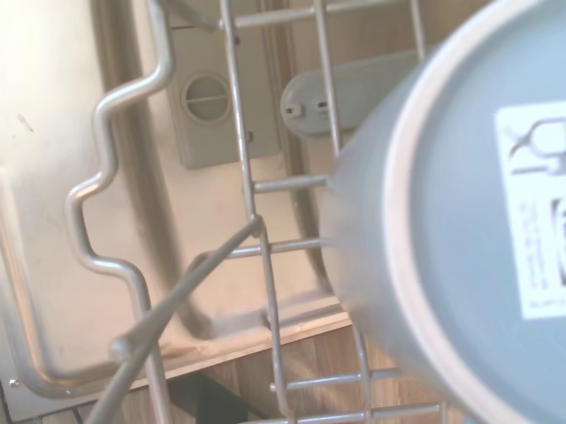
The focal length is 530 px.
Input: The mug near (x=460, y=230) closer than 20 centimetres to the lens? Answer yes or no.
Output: Yes
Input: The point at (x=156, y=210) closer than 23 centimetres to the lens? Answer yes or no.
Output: No
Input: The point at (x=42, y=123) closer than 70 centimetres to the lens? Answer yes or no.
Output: Yes
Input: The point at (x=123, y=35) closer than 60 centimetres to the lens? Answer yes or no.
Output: Yes
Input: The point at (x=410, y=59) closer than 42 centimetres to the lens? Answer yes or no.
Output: Yes
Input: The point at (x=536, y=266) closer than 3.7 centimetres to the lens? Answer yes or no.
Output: No
